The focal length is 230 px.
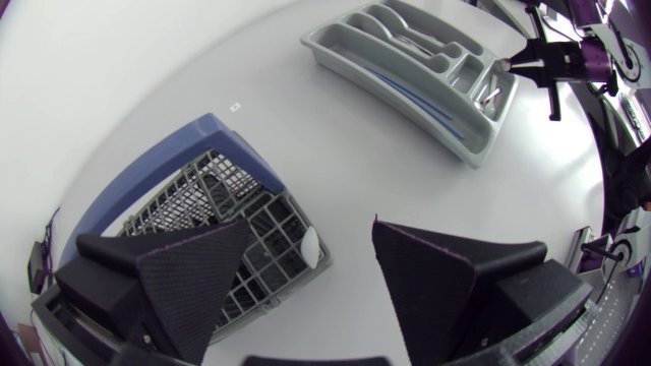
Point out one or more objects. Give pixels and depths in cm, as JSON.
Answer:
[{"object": "basket", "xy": [220, 207], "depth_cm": 17.4}]

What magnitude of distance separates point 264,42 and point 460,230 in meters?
0.533

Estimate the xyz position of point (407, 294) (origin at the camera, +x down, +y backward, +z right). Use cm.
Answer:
(4.7, -7.0, 3.3)

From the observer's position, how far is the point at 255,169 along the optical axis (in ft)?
0.458

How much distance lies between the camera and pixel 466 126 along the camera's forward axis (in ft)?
1.002

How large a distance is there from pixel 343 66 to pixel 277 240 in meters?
0.298

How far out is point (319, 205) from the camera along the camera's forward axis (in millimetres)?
290

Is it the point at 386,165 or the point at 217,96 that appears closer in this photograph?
the point at 386,165

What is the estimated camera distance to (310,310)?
23.4 cm

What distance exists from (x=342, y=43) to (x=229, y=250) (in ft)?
1.425

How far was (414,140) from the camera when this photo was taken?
313 mm

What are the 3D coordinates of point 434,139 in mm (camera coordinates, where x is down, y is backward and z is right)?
(-39, -309, 176)

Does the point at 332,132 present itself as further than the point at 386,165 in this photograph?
Yes

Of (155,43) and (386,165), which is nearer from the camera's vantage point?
(386,165)

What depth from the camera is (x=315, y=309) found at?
23.4 cm

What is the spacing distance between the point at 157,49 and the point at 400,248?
62.9 cm

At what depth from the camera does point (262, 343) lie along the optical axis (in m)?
0.218

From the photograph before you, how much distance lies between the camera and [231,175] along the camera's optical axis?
0.613ft
